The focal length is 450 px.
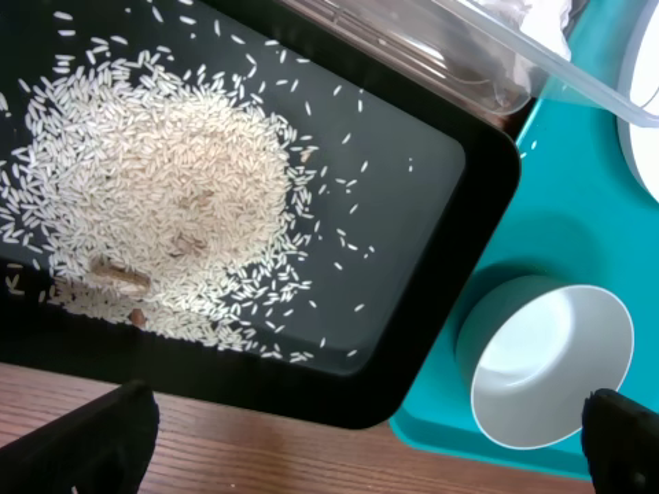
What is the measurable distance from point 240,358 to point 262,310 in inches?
1.30

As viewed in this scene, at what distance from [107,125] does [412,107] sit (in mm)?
151

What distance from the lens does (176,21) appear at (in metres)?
0.210

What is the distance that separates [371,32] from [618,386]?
0.276 m

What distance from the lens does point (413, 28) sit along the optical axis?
8.94 inches

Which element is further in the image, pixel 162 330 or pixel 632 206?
pixel 632 206

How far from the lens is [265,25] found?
21.2 centimetres

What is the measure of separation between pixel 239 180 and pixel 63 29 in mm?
97

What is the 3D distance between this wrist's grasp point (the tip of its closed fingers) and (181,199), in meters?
0.173

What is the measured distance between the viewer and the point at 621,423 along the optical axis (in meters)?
0.077

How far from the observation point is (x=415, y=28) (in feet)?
0.745

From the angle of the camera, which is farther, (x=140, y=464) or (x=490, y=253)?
(x=490, y=253)

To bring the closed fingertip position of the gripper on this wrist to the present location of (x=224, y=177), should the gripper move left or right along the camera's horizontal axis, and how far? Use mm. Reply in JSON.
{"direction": "left", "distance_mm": 62}

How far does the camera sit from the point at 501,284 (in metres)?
0.288

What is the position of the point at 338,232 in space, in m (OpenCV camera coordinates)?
(0.006, -0.008, 0.260)

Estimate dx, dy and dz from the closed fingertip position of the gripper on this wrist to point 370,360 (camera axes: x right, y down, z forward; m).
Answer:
(0.019, 0.041, 0.198)

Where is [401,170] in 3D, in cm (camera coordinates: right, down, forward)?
(4.2, -4.4, 25.6)

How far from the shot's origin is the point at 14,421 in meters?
0.262

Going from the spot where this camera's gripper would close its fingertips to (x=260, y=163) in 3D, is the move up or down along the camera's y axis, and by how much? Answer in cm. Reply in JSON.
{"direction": "up", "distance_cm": 7.7}

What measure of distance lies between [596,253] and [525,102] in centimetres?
13.4

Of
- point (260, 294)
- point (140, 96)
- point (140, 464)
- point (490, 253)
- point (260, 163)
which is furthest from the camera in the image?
point (490, 253)

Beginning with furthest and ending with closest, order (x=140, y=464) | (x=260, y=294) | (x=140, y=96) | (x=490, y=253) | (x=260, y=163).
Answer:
(x=490, y=253) > (x=260, y=294) > (x=260, y=163) > (x=140, y=96) > (x=140, y=464)

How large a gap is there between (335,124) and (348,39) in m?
0.046

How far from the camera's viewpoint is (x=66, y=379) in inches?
10.26

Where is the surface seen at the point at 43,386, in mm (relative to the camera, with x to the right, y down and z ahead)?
(-156, 77, 259)

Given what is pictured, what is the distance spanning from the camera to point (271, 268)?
0.258 meters
